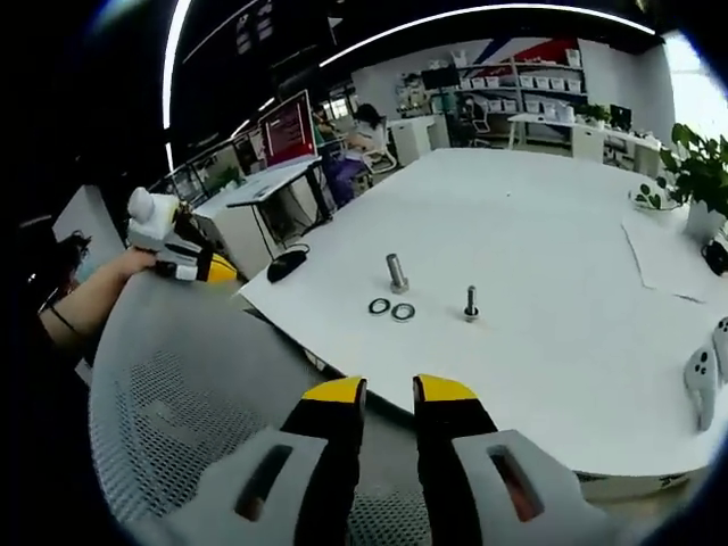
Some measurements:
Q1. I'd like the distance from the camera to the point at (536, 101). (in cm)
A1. 319.5

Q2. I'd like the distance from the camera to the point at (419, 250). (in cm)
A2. 47.9

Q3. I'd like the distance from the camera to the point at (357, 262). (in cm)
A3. 50.6

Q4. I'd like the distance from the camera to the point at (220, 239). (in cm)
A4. 214.8

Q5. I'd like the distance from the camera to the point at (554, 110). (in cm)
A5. 205.7

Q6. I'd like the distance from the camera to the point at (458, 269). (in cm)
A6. 40.7

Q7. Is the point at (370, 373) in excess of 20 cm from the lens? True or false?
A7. True

